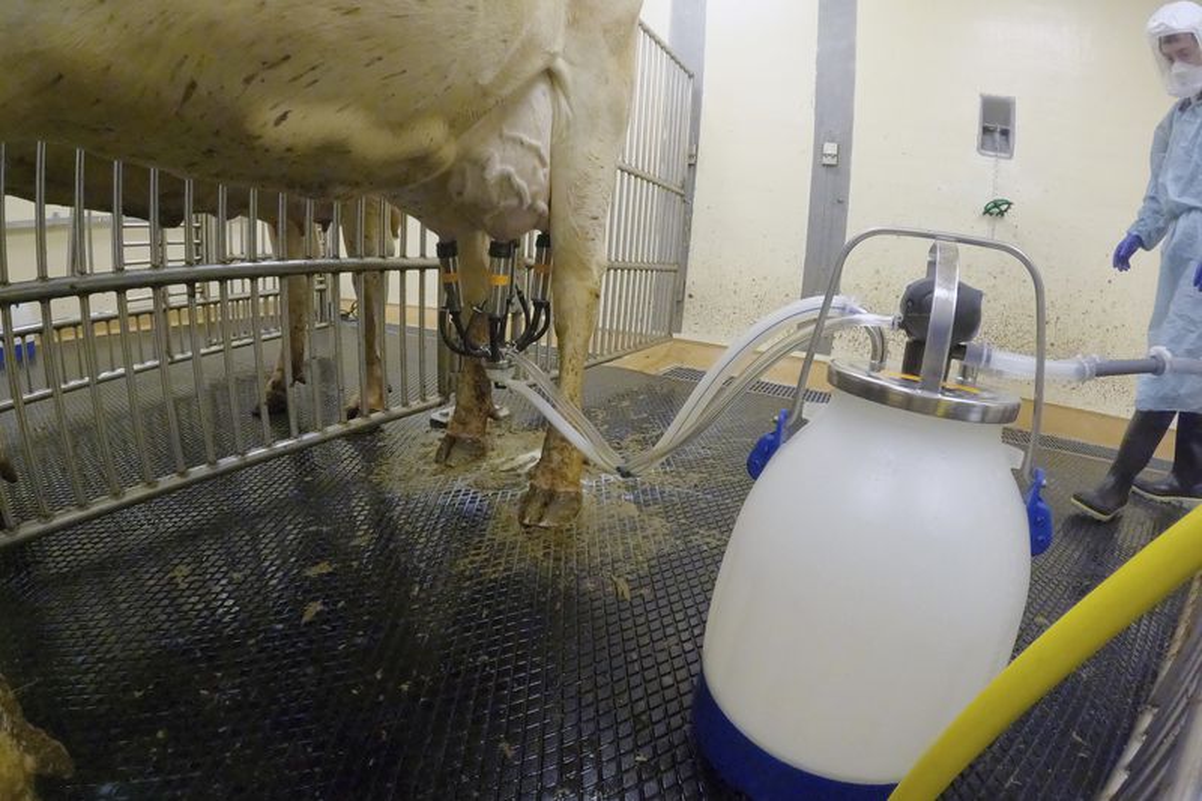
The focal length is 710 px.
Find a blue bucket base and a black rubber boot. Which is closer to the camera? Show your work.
Blue bucket base: at (764, 764), depth ≈ 80.0 cm
Black rubber boot: at (1126, 466), depth ≈ 175.1 cm
Comparison: 80.0 < 175.1
Closer: blue bucket base
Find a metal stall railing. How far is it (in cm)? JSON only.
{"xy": [648, 208], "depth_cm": 289.2}
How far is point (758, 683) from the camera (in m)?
0.791
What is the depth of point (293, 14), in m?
0.819
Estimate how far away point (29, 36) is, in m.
0.735
